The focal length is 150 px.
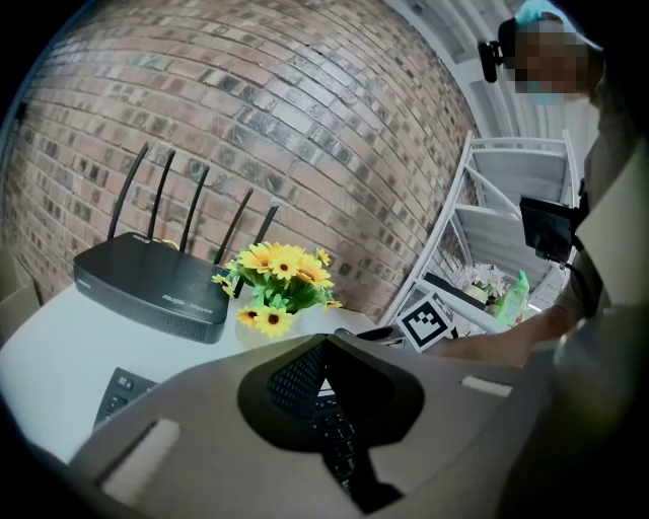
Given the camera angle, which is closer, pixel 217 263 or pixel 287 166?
pixel 217 263

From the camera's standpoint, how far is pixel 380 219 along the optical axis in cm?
52.9

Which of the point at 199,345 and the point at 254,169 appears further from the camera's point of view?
the point at 254,169

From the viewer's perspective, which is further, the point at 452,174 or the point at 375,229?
the point at 452,174

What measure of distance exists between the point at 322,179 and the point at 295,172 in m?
0.080

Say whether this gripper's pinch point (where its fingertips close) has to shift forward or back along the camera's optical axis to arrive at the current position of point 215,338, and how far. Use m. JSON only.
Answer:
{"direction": "forward", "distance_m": 0.067}

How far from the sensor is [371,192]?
47.9cm

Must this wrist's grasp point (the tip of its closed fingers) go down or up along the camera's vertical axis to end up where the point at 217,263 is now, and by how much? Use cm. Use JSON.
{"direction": "up", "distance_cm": 4.4}

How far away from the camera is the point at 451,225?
29.19 inches

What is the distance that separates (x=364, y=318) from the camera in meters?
0.602

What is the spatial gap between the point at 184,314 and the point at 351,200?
483mm

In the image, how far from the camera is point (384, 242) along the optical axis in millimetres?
572

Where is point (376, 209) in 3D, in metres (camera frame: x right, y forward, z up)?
(0.191, 0.508, 0.175)

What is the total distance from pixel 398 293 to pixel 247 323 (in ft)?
2.411

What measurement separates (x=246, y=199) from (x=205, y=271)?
0.169 metres

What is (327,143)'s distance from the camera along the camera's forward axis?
0.375m

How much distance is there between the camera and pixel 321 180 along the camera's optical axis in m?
0.408

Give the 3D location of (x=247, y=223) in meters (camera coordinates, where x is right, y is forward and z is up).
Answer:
(-0.194, 0.370, 0.092)

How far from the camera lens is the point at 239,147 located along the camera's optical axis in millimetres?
300

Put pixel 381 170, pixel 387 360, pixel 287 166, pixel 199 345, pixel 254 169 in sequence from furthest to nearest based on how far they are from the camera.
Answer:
pixel 381 170, pixel 287 166, pixel 254 169, pixel 199 345, pixel 387 360

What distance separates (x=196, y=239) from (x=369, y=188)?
21.10 inches

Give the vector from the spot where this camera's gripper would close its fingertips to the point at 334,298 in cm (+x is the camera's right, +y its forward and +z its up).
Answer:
(3.6, 45.3, -9.6)

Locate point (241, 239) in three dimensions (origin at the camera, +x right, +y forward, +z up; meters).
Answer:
(-0.213, 0.377, 0.051)

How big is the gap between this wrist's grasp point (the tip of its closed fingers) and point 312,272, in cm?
14.6

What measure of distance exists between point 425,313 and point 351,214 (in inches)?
14.37

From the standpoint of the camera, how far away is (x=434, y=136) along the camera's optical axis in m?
0.506

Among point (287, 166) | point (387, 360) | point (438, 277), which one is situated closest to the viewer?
point (387, 360)
